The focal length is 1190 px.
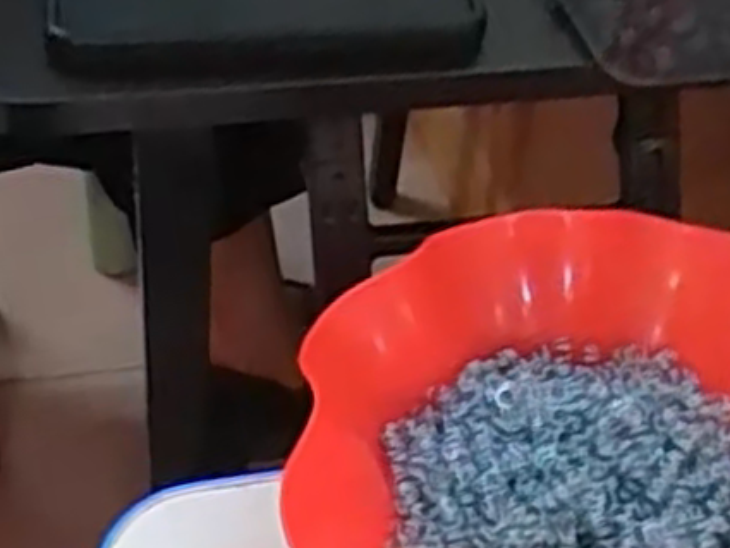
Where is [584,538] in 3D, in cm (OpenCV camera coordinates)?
(7.3, 8.9, 40.3)

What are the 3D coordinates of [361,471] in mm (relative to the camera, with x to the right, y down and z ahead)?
(-1, 66, 393)

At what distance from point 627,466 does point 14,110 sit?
250 mm

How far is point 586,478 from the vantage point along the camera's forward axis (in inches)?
16.24

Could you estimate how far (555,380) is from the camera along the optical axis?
17.25 inches

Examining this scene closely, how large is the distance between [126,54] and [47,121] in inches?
1.48

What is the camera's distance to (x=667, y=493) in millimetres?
414

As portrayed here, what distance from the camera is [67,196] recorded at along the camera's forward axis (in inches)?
50.59

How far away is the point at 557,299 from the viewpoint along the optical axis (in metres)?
0.482

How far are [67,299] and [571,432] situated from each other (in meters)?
1.118

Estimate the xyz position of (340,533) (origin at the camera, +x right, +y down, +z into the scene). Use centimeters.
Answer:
(-0.8, 8.3, 37.7)

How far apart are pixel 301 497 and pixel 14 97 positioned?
18.1 centimetres

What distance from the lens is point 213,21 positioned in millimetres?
449

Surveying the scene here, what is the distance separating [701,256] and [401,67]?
134mm

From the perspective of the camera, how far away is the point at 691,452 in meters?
0.426

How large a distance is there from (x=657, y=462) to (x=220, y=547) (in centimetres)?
15.4

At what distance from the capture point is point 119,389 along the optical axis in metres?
1.312

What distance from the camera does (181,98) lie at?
1.431ft
